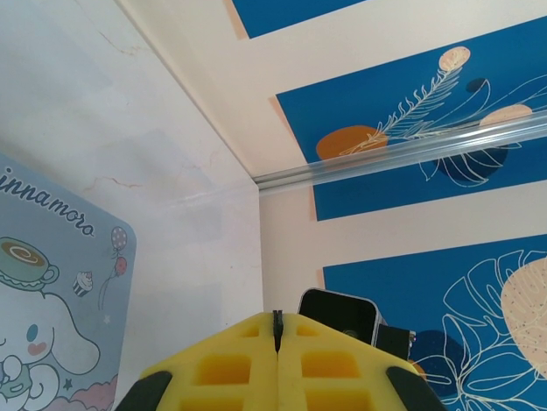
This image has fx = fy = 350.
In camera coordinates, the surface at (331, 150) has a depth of 80.2 cm.
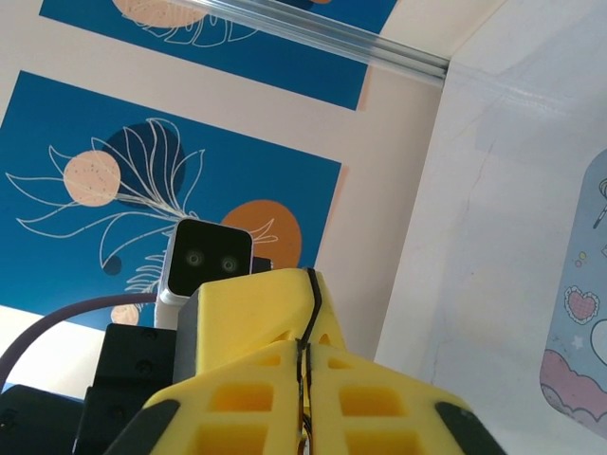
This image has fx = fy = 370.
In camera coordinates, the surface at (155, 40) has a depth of 69.1 cm.
